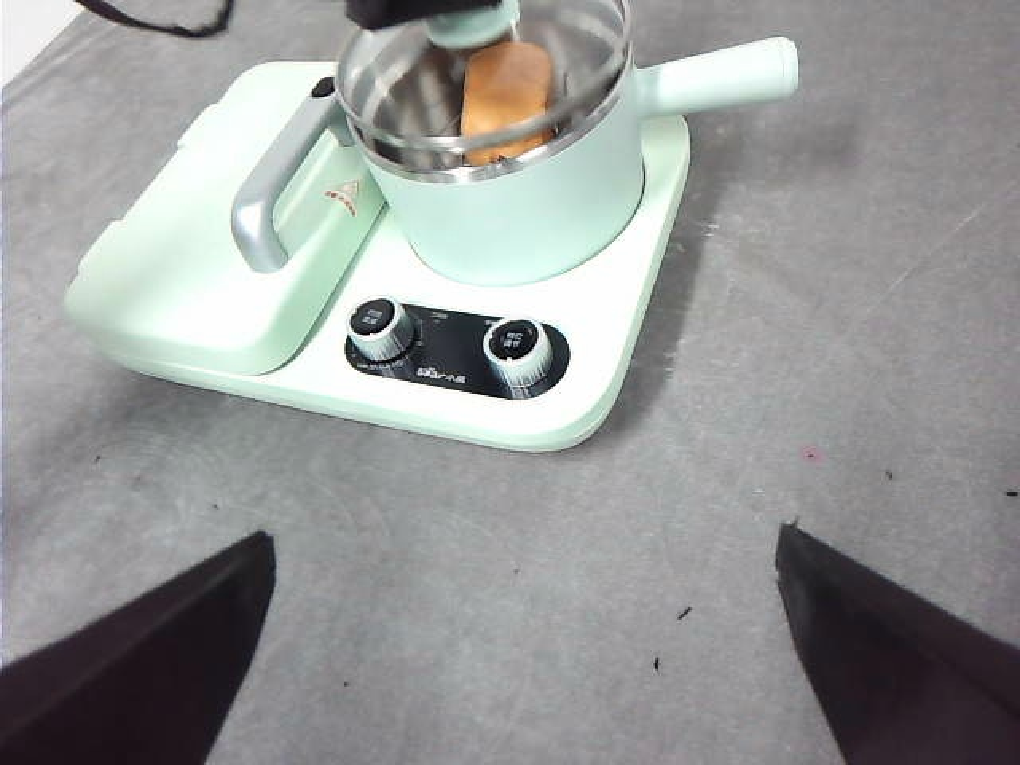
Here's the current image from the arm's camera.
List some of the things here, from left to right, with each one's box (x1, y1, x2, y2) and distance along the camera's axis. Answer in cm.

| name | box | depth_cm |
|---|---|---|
| mint green electric cooker | [65, 0, 798, 451] | 43.1 |
| mint green pot | [359, 38, 798, 285] | 37.0 |
| brown bread | [461, 41, 553, 166] | 36.8 |

